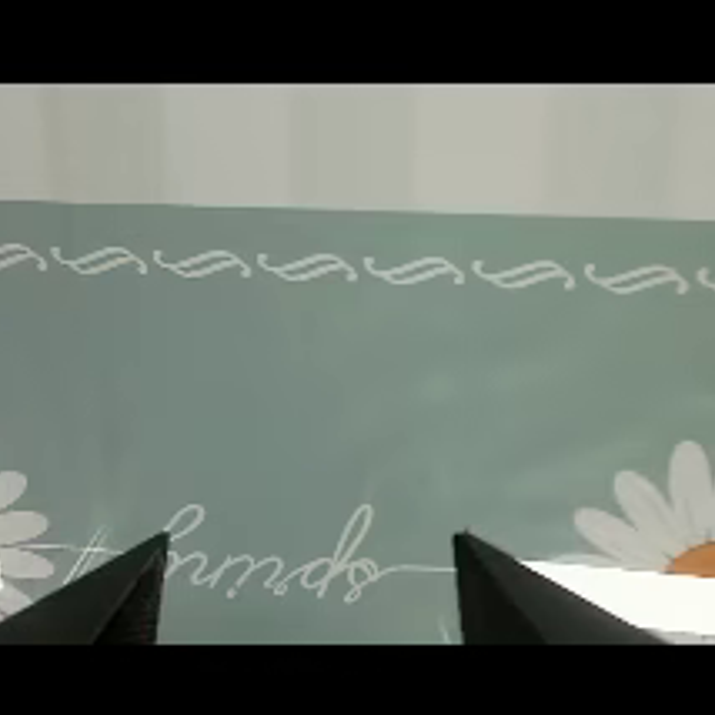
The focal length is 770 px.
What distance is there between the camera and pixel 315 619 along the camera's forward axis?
1.050 feet

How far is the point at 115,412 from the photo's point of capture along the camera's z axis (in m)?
0.299

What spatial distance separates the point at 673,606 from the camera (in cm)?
31.1

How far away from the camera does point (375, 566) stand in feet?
1.025

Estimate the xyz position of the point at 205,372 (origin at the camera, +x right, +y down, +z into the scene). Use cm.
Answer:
(-5.9, 0.6, 29.3)

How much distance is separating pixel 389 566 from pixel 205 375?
0.108 metres

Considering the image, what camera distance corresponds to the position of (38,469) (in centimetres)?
30.8

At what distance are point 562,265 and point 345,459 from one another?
4.25 inches

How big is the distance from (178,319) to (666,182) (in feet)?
0.578

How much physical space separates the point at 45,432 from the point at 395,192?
168mm

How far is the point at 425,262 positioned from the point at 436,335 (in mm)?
27

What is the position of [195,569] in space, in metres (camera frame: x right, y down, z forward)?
(-0.069, 0.090, 0.317)

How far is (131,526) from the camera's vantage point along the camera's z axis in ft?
1.032

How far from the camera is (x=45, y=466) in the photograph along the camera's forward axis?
0.307 meters

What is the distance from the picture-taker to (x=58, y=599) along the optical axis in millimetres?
143

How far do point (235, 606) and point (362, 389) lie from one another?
113 millimetres

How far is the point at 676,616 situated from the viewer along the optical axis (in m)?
0.311

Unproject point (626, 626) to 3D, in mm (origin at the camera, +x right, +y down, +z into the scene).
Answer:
(49, 49, 141)
